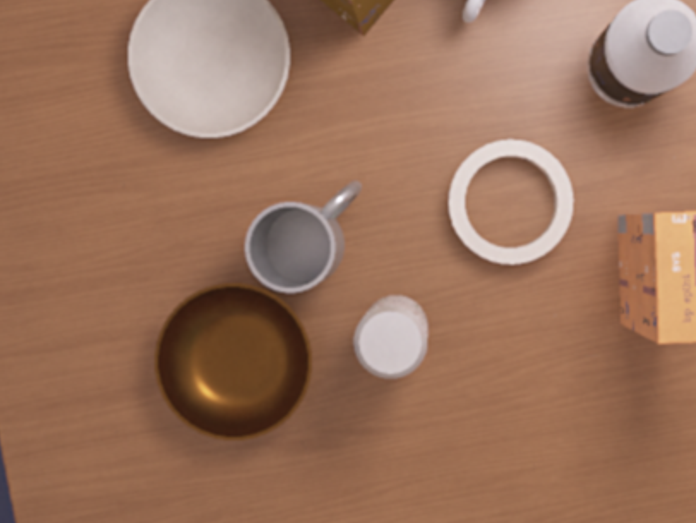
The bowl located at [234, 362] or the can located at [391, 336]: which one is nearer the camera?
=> The can.
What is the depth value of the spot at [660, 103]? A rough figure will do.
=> Around 986 mm.
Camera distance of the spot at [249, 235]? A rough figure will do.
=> Around 912 mm.
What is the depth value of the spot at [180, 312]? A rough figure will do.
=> Around 990 mm.
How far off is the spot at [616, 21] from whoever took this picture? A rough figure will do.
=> Around 864 mm.
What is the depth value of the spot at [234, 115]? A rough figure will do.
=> Around 998 mm.
